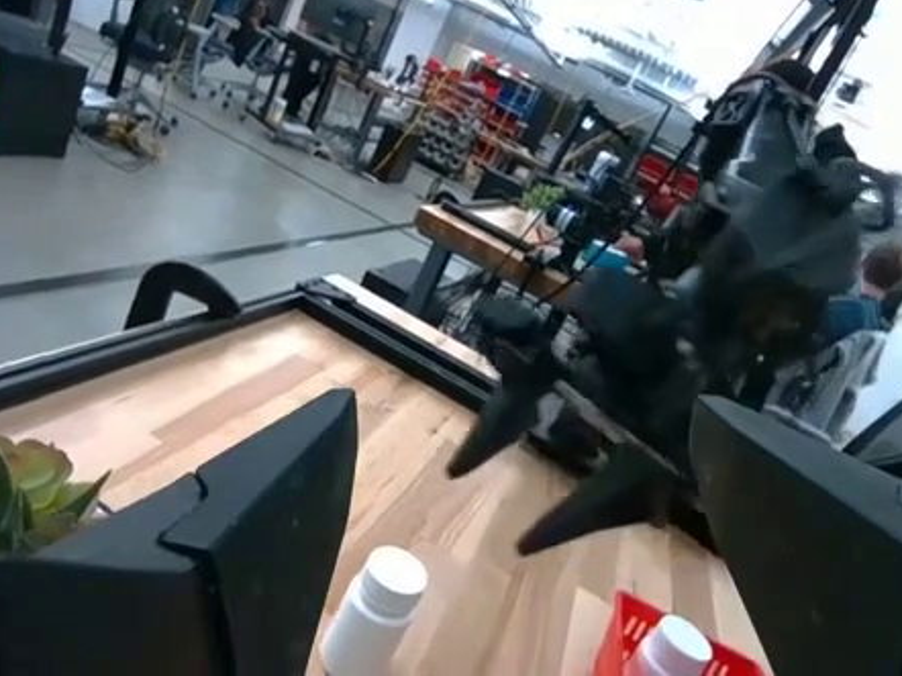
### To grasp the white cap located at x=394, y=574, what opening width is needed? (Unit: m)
approximately 0.034 metres

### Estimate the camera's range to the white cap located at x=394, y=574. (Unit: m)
approximately 0.360 metres

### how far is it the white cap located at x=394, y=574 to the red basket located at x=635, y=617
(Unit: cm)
approximately 19.6 centimetres

